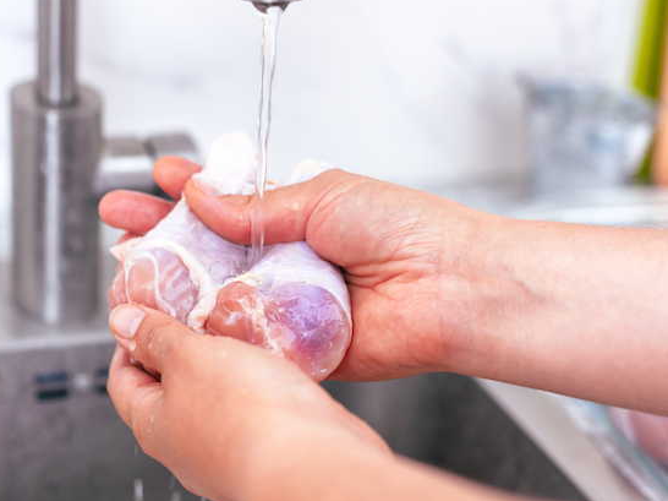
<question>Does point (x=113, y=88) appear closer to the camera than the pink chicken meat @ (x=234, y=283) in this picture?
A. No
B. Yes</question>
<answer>A</answer>
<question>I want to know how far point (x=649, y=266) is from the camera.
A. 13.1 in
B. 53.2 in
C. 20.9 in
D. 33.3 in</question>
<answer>C</answer>
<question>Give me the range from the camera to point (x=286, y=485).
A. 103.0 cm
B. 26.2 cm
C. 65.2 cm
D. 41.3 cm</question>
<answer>D</answer>
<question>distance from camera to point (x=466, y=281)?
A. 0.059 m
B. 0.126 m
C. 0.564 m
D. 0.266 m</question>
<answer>C</answer>
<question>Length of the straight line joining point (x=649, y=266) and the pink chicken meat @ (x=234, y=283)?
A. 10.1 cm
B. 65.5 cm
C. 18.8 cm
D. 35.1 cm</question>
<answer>C</answer>
